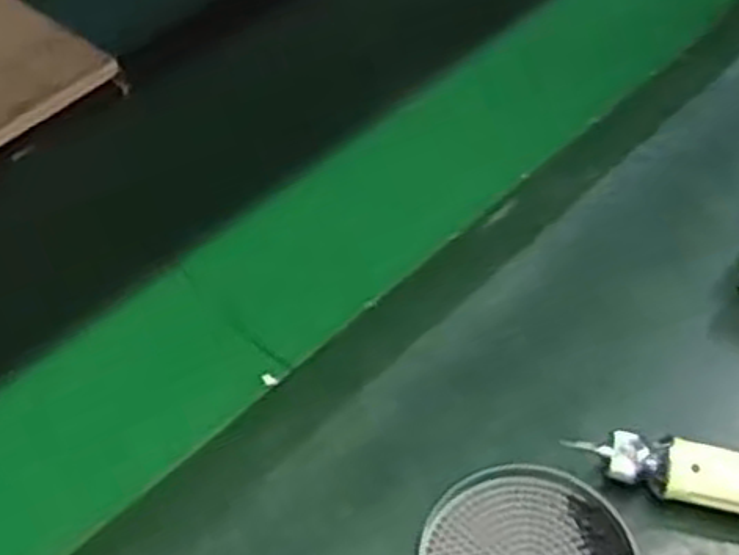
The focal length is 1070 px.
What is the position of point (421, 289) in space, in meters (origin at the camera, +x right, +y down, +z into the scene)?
(0.033, 0.007, 0.683)

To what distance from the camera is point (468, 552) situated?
56.6 centimetres

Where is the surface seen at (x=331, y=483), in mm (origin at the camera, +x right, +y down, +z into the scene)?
(-21, 114, 599)

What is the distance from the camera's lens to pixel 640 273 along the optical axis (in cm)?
69.7

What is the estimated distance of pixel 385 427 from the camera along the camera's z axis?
0.622 meters

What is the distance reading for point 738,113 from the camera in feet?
2.638

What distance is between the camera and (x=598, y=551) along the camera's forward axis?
0.570m

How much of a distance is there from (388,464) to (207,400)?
116 millimetres

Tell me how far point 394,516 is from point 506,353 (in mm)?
122

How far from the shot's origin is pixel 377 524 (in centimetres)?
59.0

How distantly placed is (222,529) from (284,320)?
0.158m

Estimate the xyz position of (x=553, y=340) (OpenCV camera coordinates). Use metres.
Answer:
(0.113, 0.038, 0.655)

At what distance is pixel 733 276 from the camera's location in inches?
27.00

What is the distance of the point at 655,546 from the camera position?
56.9 centimetres

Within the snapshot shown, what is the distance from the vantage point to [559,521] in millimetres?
579
